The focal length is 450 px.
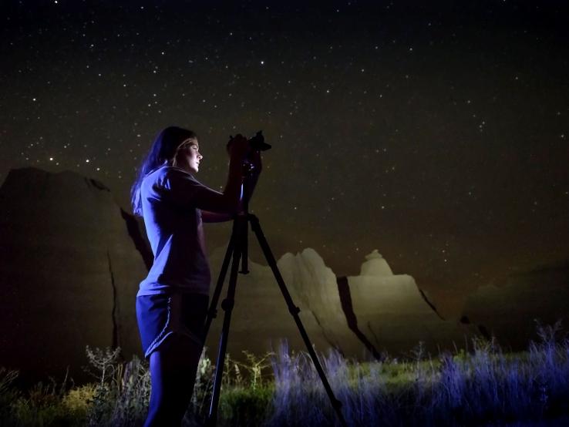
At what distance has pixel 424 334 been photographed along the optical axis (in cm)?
2669

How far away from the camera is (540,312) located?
92.2 feet

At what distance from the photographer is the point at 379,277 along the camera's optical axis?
30.6m

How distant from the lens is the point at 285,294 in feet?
8.18

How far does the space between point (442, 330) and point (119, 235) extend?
64.3 feet

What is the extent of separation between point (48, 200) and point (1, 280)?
370 centimetres

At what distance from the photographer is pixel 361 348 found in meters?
25.3

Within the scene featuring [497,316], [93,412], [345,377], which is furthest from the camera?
[497,316]

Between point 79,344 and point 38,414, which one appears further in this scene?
point 79,344

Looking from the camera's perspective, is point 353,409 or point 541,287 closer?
point 353,409

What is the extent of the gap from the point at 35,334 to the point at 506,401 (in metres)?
14.2

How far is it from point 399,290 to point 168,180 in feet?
97.0

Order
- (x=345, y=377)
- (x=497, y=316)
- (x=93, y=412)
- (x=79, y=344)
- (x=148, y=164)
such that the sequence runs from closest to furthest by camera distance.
1. (x=148, y=164)
2. (x=93, y=412)
3. (x=345, y=377)
4. (x=79, y=344)
5. (x=497, y=316)

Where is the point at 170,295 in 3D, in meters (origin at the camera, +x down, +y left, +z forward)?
(0.31, 0.42, 1.67)

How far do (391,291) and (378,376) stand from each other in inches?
1017

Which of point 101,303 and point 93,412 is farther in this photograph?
point 101,303

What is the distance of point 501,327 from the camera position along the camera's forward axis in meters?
27.9

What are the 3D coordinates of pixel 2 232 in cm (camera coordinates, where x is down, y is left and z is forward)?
(66, 982, 1557)

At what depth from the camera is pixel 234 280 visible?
2225 millimetres

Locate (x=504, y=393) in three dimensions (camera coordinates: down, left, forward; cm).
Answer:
(143, -175, 355)

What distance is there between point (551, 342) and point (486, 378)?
1706 millimetres

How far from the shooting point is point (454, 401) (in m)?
3.41

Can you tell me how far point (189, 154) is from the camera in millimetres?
2039
